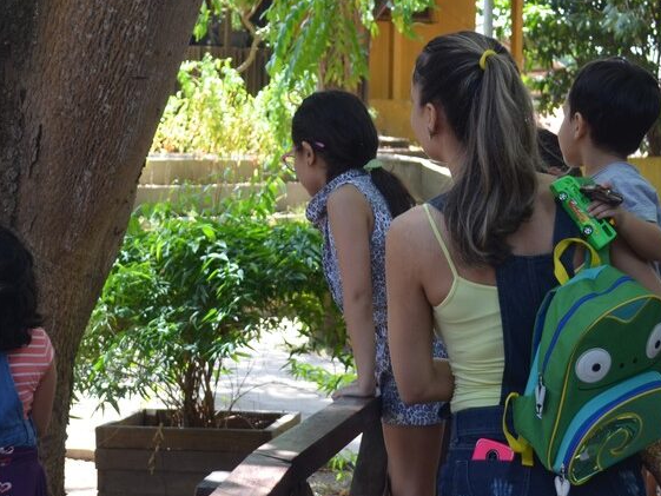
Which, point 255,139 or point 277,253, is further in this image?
point 255,139

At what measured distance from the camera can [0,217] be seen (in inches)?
204

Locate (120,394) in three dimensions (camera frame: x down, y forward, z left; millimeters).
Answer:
(738, 7541, 1059)

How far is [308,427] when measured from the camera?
370cm

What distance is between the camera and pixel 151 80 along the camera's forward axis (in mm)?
5128

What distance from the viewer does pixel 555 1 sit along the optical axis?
1185 inches

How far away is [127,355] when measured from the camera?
24.8ft

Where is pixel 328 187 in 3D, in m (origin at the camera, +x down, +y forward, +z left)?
(-0.18, 4.42, 0.01)

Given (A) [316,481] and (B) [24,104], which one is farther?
(A) [316,481]

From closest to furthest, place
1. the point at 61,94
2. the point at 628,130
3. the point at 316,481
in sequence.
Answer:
the point at 628,130
the point at 61,94
the point at 316,481

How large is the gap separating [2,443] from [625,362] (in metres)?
2.05

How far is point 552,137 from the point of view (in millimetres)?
5264

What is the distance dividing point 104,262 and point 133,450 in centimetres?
250

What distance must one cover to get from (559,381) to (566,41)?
27.6m

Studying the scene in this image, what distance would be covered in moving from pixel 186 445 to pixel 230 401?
1266 millimetres

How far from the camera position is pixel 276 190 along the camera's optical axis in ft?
31.8

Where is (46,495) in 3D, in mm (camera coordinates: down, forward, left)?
(755, 4529, 866)

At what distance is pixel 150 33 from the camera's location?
5.05 meters

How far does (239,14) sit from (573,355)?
19071mm

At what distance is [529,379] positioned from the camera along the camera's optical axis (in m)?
3.00

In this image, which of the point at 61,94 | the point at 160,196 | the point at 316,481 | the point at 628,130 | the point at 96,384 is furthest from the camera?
the point at 160,196

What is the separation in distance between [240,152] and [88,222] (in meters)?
14.1

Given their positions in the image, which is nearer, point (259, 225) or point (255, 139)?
point (259, 225)
